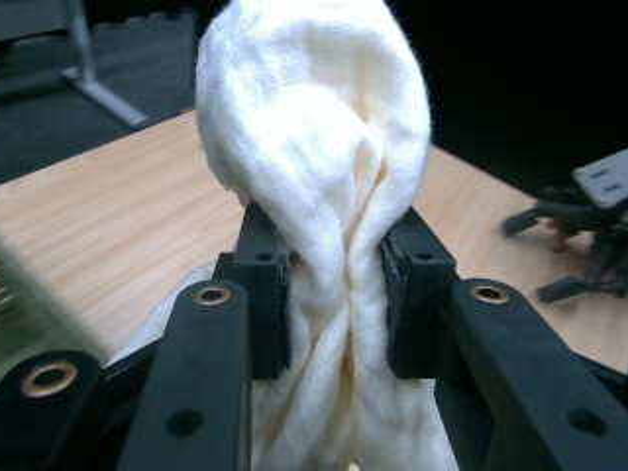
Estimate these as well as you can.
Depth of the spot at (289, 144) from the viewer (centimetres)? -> 9.1 cm
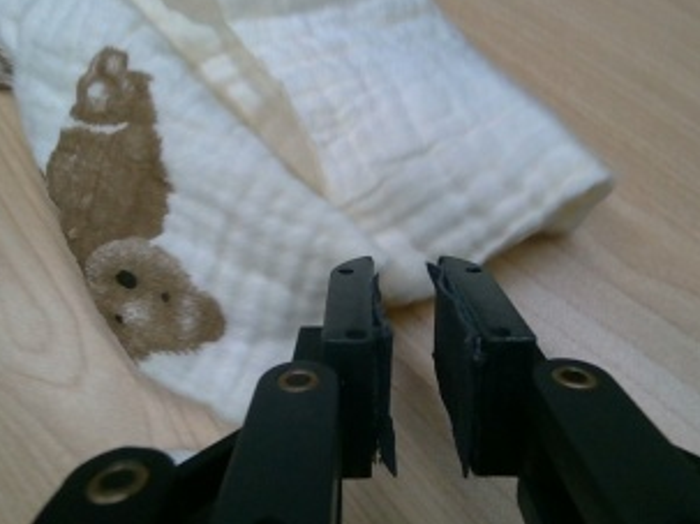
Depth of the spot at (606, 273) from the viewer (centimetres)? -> 12.8 cm
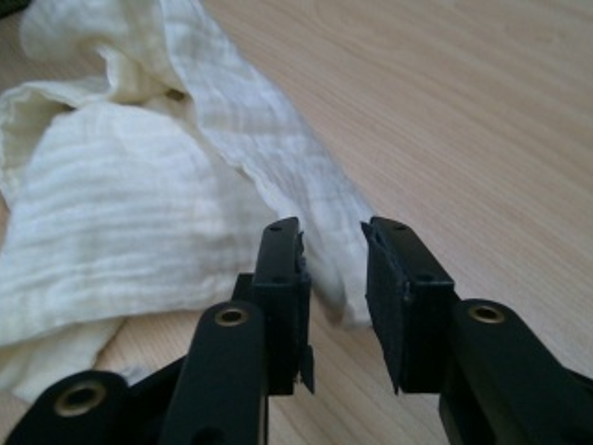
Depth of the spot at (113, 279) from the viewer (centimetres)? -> 13.7 cm
